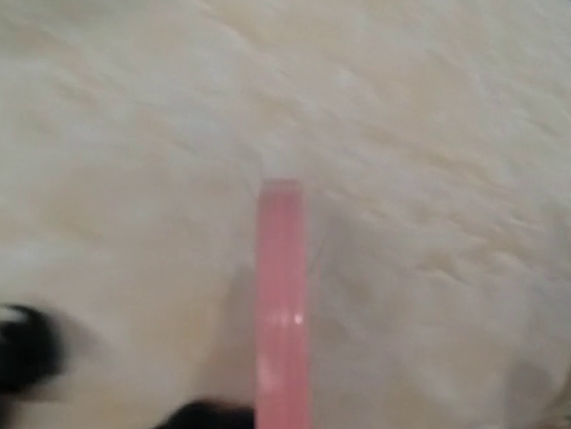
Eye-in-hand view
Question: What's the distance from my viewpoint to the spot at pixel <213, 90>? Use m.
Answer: 0.293

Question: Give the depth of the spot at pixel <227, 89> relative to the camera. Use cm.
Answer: 29.6

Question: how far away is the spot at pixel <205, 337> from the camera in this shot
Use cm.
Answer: 24.7

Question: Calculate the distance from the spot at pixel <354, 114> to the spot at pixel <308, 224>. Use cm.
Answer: 6.7

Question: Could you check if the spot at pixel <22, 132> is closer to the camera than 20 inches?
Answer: yes

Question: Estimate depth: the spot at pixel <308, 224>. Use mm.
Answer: 284

